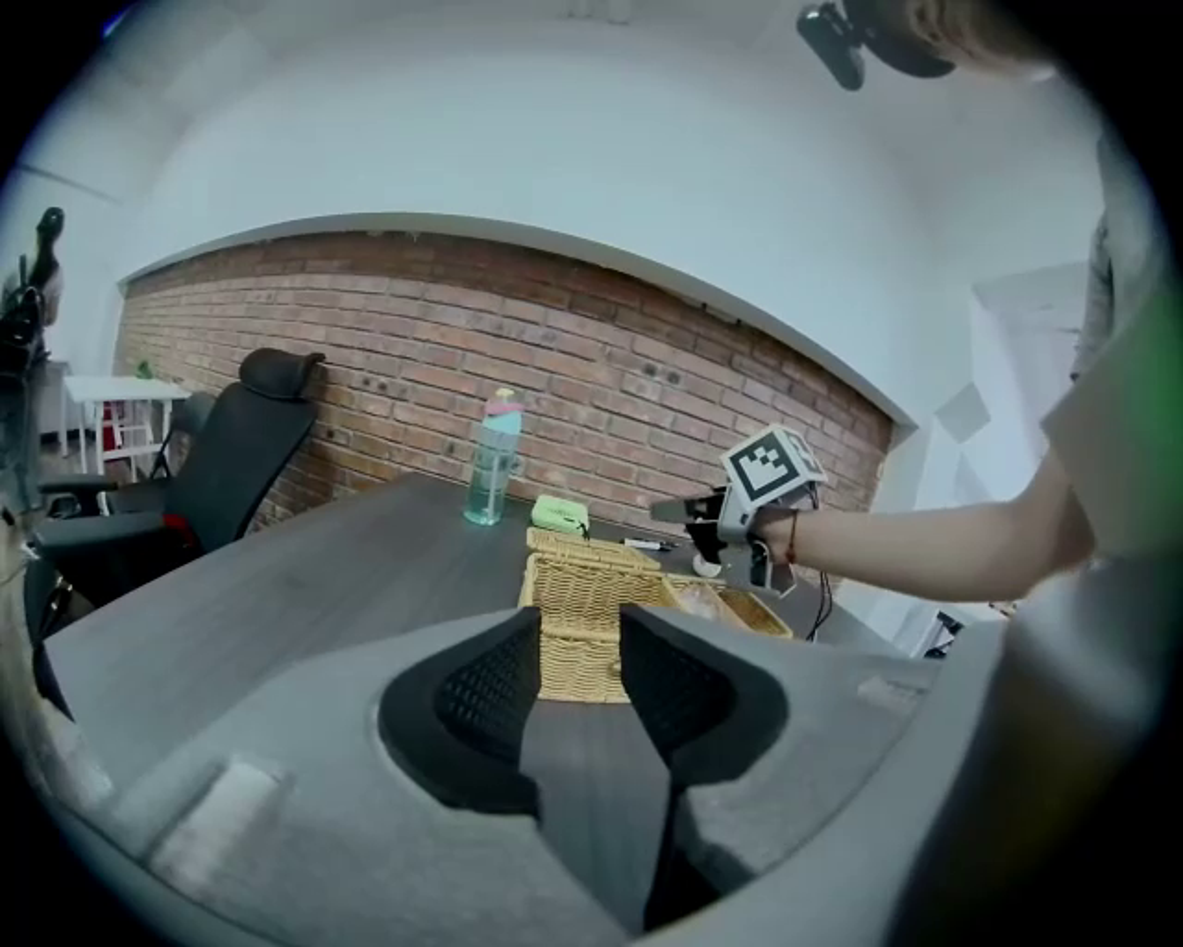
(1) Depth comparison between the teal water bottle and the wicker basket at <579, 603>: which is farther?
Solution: The teal water bottle
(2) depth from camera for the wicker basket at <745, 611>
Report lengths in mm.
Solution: Approximately 333mm
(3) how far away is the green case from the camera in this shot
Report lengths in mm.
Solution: Approximately 643mm
